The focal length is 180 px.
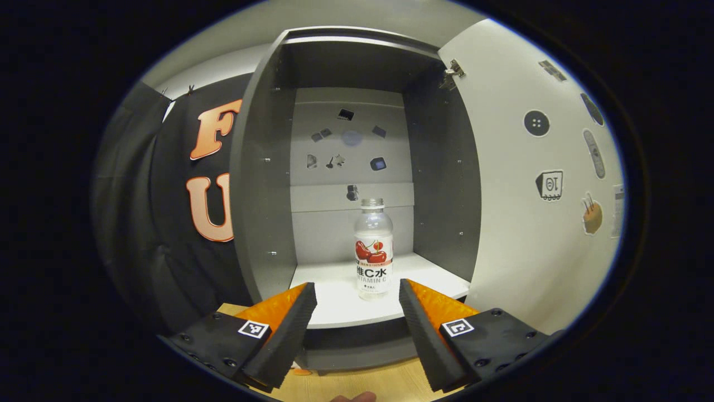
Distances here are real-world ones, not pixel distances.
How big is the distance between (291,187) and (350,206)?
0.578 feet

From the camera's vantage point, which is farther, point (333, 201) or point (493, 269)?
point (333, 201)

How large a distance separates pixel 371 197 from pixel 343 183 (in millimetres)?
93

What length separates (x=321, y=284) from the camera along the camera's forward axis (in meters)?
0.353

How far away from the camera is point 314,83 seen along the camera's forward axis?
17.56 inches

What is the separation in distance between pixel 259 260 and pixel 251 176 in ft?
0.411

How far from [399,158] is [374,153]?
8.3 cm

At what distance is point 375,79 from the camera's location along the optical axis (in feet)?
1.413

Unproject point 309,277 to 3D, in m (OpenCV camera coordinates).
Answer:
(-0.111, 0.206, 0.389)

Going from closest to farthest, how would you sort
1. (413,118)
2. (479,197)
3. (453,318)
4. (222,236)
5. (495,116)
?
(453,318), (495,116), (479,197), (413,118), (222,236)

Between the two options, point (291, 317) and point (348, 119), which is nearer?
point (291, 317)

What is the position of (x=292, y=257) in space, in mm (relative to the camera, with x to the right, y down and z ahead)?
(-165, 162, 427)

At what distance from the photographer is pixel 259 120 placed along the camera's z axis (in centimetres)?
20.4

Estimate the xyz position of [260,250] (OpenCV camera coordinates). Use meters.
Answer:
(-0.130, 0.075, 0.212)

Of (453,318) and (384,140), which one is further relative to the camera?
(384,140)

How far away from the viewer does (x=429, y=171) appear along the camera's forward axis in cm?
44.1

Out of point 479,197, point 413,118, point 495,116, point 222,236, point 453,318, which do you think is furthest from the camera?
point 222,236

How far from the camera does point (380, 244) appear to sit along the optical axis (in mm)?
264

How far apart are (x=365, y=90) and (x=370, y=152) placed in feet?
0.887

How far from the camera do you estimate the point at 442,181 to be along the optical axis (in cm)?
39.0

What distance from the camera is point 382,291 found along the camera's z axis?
0.906ft

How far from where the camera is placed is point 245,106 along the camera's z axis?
161mm

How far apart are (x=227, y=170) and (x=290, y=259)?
1.735ft
